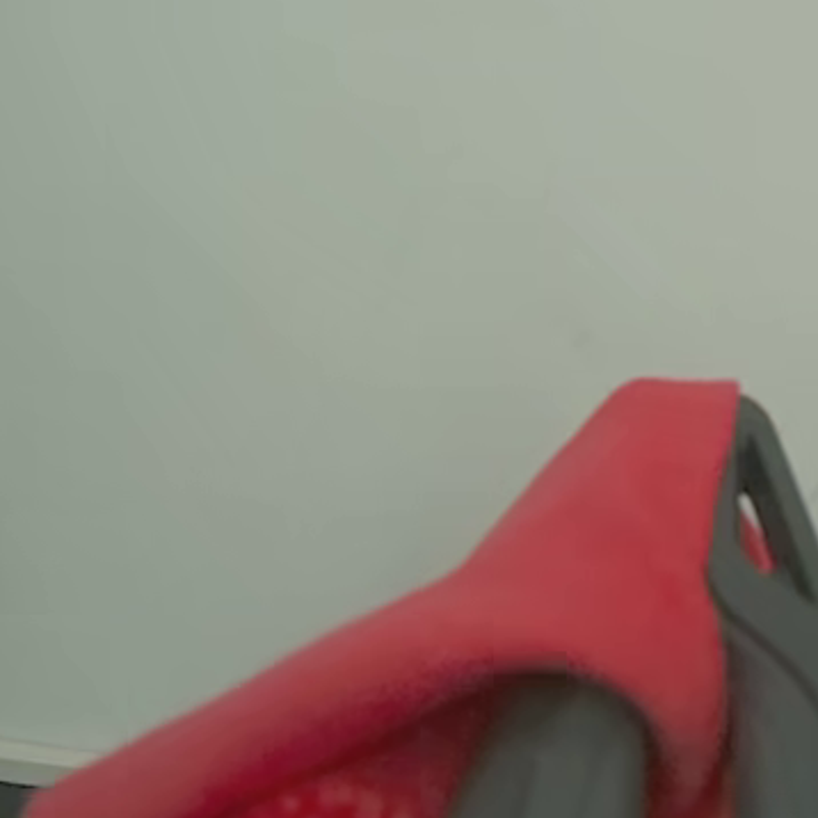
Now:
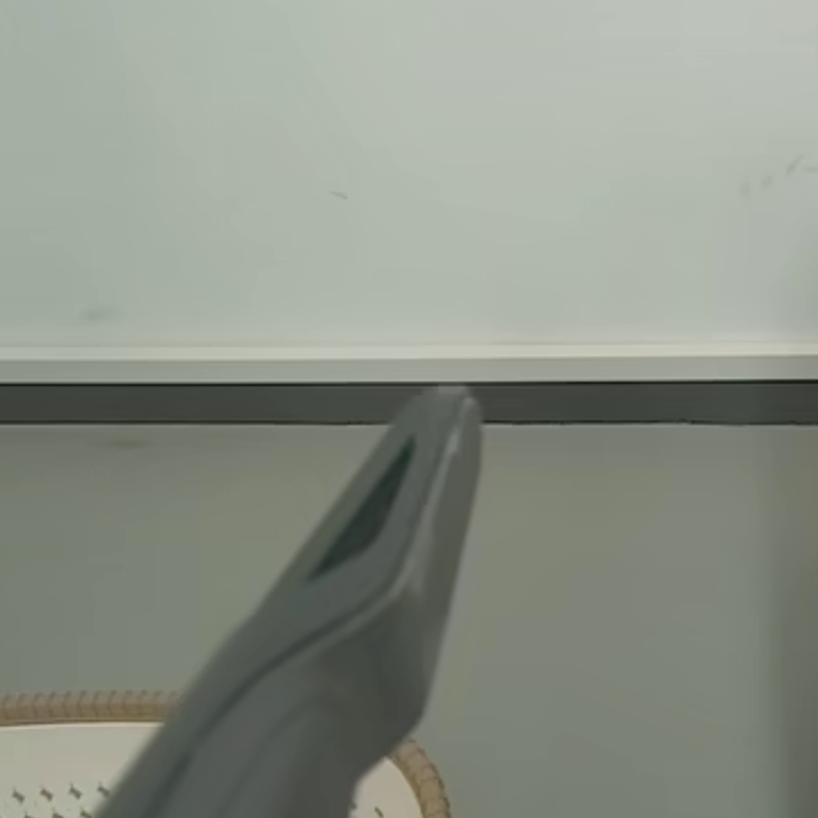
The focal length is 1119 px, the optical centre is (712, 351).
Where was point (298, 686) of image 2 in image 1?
on the gripper
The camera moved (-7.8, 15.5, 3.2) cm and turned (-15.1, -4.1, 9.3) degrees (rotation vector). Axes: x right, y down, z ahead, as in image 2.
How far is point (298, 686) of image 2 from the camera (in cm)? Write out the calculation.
Same point in image 1: it moves with the camera, so can't triangulate
Depth ≈ 7.7 cm
